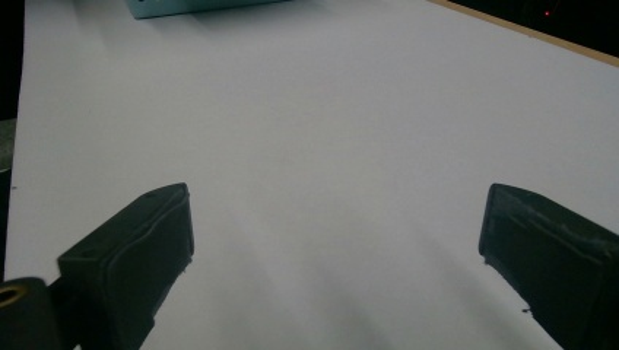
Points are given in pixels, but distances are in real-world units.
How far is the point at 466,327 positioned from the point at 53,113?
289mm

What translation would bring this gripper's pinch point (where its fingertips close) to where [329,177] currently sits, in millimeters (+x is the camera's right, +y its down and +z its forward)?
(3, -5, 79)

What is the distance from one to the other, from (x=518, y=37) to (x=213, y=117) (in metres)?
0.377

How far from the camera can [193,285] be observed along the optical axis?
0.139m

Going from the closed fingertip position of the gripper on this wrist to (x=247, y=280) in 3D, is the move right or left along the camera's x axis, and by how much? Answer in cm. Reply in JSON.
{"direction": "left", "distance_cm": 3.6}

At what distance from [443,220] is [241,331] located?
0.380ft

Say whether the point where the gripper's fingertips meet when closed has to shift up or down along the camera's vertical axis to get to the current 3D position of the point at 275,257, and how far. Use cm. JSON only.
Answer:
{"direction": "down", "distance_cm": 3.3}

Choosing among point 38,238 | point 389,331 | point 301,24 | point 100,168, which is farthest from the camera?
point 301,24

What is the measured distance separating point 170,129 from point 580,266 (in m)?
0.223

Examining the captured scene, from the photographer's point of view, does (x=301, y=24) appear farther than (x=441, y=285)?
Yes

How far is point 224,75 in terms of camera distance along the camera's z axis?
0.279 metres

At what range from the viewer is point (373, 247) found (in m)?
0.157

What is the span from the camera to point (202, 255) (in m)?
0.149

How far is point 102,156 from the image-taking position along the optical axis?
0.196 meters

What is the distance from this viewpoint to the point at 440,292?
14.2cm

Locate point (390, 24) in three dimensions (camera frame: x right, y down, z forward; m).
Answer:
(0.103, -0.190, 0.398)

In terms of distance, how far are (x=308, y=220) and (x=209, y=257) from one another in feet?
0.171

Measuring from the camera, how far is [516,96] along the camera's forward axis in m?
0.274

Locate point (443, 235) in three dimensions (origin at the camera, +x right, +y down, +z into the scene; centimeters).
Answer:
(7.0, 3.2, 16.4)

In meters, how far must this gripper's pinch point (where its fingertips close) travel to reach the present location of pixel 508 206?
0.053

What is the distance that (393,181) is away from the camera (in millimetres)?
192

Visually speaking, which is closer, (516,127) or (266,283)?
(266,283)

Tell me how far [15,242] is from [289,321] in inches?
5.36

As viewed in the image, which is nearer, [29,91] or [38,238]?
[38,238]

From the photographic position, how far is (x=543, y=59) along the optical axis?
1.102 feet

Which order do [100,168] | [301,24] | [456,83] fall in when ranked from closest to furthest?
1. [100,168]
2. [456,83]
3. [301,24]

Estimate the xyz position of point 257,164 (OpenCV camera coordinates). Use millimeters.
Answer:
(-32, -7, 198)
